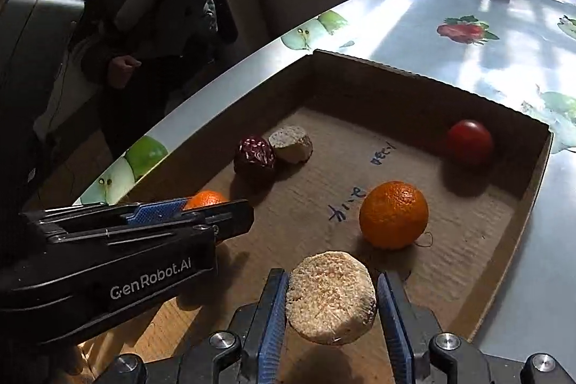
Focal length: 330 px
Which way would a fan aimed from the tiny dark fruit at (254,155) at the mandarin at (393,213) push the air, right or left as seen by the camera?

right

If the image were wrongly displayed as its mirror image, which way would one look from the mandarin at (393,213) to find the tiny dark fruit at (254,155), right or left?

right

